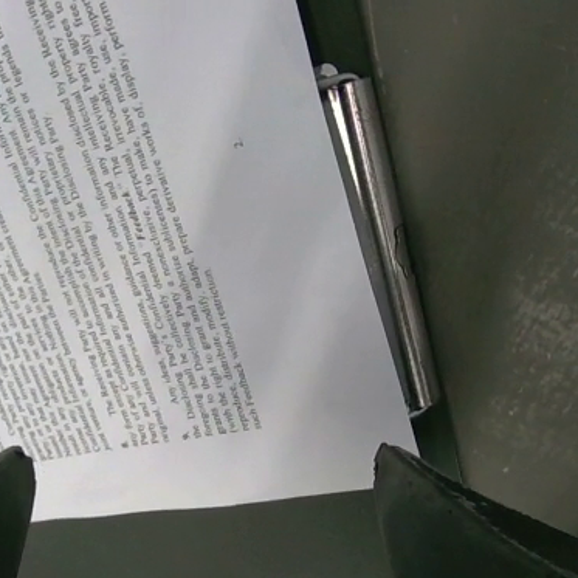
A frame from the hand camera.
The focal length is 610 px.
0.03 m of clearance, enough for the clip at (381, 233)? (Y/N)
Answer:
Y
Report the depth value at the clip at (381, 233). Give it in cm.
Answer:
16.4 cm
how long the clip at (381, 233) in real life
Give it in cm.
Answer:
9.5 cm
